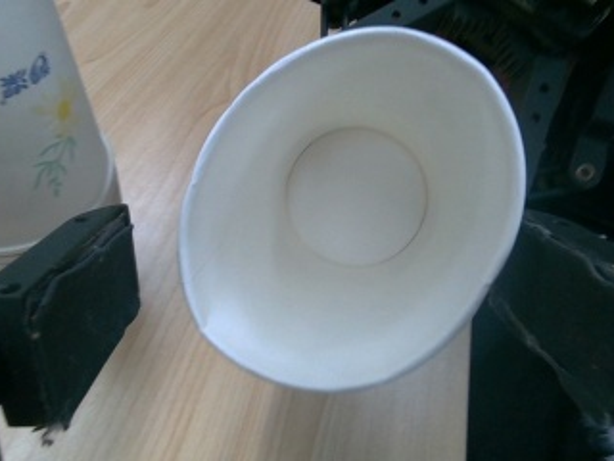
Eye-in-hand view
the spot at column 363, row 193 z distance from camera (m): 0.132
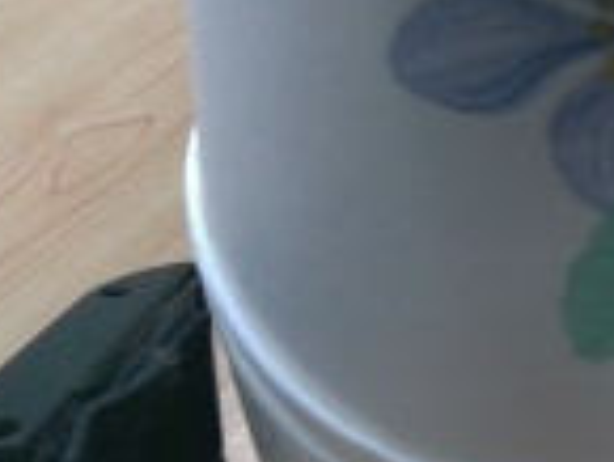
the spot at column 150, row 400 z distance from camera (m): 0.085
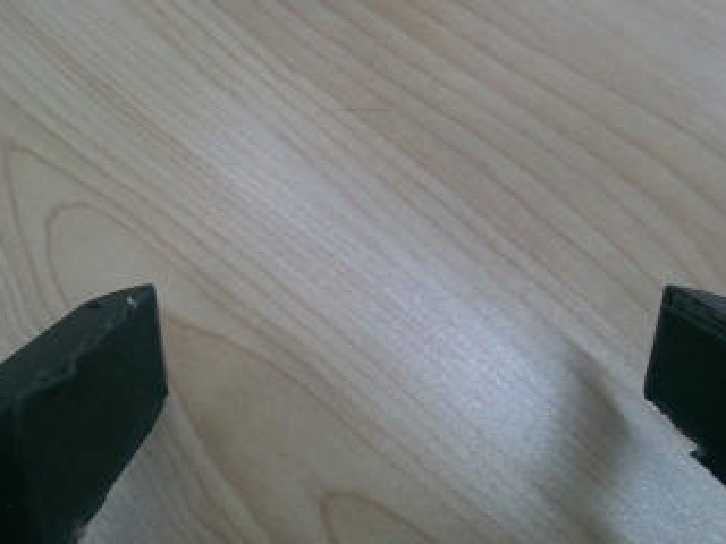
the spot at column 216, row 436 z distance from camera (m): 0.105
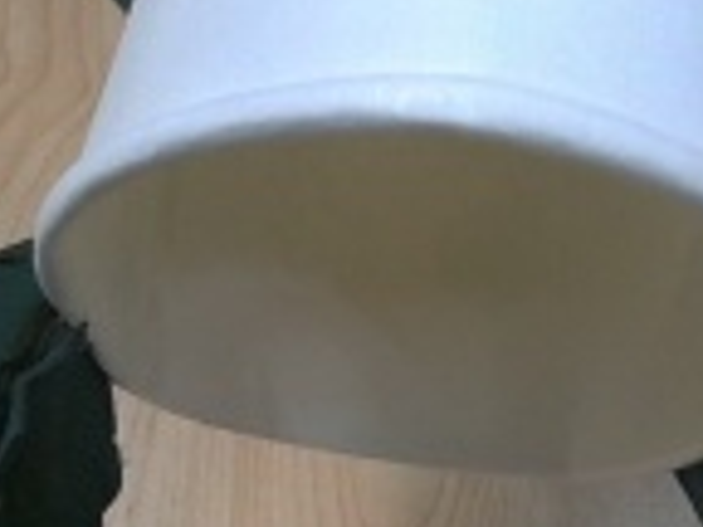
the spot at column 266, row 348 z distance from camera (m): 0.095
